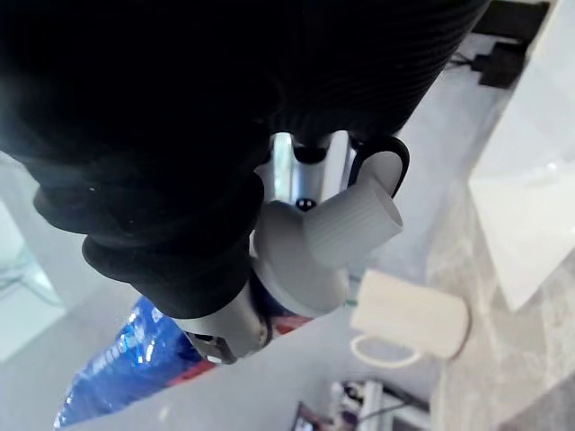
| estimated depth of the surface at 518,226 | 297mm |
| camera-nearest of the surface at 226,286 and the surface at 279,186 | the surface at 226,286 |
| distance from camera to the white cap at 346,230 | 83mm |
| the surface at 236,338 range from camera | 93mm |
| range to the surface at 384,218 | 82mm |
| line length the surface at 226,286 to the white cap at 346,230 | 39mm |
